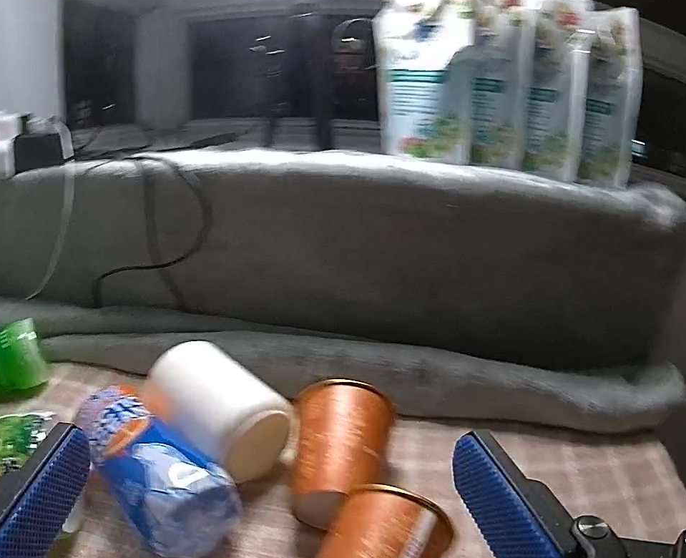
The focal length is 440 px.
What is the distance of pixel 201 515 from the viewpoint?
206mm

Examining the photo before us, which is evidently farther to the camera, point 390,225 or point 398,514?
point 390,225

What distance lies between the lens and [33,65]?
55.0 cm

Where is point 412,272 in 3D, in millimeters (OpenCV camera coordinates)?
(59, -6, 375)

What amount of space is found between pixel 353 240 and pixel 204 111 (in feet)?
3.108

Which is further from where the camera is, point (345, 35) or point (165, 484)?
point (345, 35)

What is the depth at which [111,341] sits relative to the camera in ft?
1.262

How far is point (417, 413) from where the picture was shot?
36.2 cm

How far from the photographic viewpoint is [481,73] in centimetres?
42.2

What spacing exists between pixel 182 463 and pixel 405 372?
0.665ft

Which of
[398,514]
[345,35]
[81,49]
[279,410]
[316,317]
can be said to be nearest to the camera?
[398,514]

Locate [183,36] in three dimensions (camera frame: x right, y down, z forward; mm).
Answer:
(-400, -665, 1007)

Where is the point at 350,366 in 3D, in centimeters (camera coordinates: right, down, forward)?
(0.7, 7.3, 36.6)

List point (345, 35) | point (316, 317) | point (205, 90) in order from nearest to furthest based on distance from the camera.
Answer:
point (316, 317) < point (345, 35) < point (205, 90)

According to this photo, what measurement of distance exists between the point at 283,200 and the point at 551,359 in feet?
0.951

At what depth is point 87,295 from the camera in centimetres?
41.8

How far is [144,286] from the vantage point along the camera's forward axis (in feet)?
1.326

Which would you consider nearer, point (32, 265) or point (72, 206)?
point (72, 206)

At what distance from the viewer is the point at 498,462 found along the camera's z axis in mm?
93

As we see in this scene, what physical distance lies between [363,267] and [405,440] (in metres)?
0.149

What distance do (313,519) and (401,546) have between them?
8.1 cm

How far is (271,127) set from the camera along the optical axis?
460 mm

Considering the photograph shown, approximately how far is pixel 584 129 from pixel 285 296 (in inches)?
15.18
